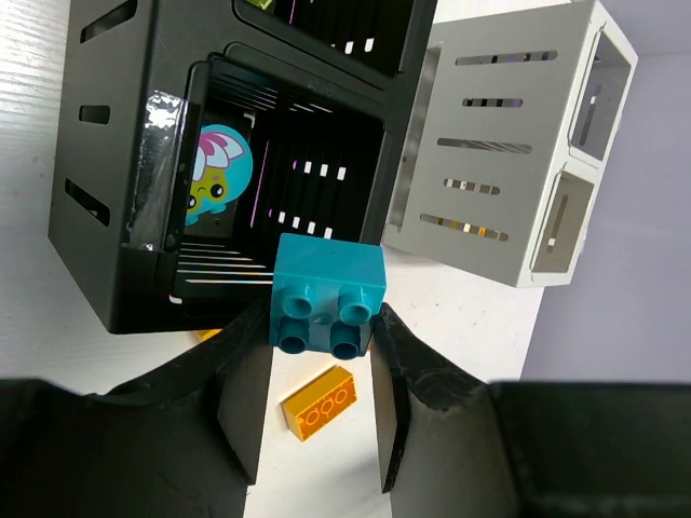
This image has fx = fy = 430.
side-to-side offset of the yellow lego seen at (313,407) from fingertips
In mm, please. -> left: 15 millimetres
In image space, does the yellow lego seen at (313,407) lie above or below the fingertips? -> below
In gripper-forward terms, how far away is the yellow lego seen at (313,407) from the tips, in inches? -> ~2 inches
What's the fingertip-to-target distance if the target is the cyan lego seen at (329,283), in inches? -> ~1 inch
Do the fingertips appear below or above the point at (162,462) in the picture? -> above
